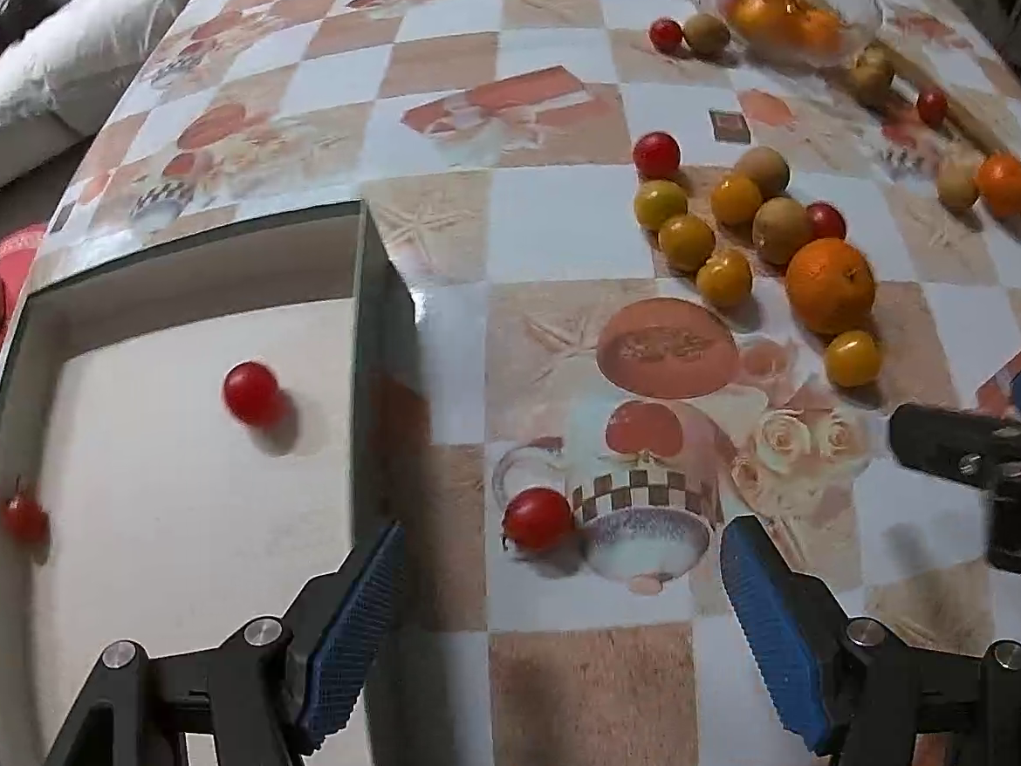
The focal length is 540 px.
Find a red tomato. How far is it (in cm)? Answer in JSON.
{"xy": [537, 520], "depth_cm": 15.8}
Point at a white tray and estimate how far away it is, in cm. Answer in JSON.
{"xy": [188, 524], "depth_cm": 16.3}
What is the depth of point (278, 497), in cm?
16.9
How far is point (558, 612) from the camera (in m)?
0.162
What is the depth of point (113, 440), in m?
0.175
